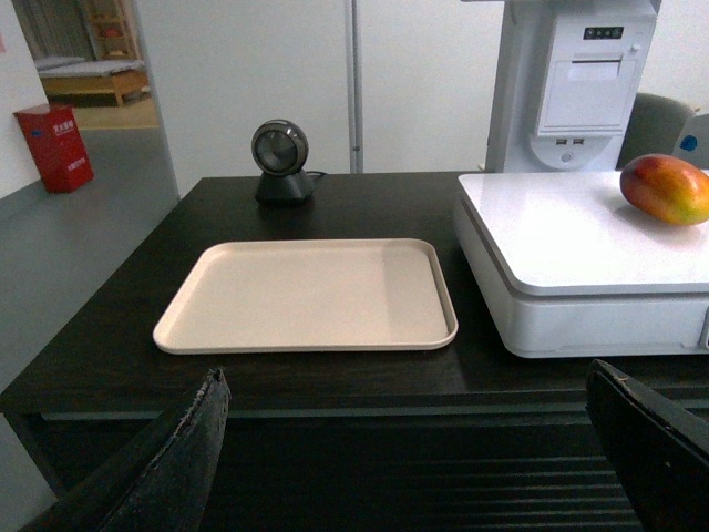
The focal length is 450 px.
Prompt: The point at x=301, y=421 to the mango at x=665, y=188, how far, in cm?
Response: Around 40.5 centimeters.

Prompt: Can you tell how far the point at x=625, y=90 is from the camera, in cm?
Response: Around 57.9 centimeters.

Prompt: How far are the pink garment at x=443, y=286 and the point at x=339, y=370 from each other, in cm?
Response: I can't see the pink garment here.

